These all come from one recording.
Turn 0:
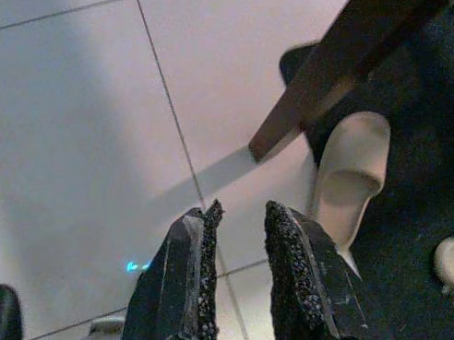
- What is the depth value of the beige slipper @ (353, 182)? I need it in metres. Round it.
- 0.66 metres
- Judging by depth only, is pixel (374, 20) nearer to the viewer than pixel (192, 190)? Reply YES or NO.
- YES
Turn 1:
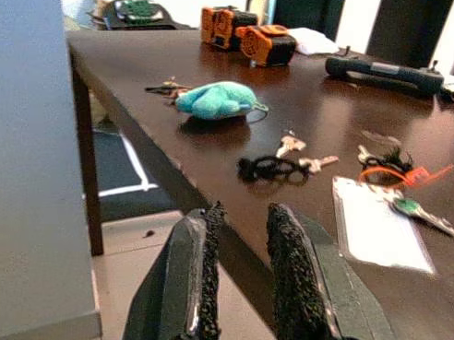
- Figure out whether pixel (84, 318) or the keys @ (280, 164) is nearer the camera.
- the keys @ (280, 164)
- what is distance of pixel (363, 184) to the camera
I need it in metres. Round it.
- 0.35 metres
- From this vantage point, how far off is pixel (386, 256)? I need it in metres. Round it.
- 0.26 metres
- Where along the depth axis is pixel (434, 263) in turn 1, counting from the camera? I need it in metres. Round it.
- 0.25 metres
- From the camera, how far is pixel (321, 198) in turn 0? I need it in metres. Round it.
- 0.66 metres
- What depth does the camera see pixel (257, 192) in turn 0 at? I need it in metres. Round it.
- 0.67 metres
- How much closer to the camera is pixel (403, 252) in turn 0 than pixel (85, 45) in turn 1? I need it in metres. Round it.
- 0.12 metres
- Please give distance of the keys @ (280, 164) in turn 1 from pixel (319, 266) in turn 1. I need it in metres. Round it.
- 0.29 metres
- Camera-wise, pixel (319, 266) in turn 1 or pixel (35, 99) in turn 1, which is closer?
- pixel (319, 266) in turn 1
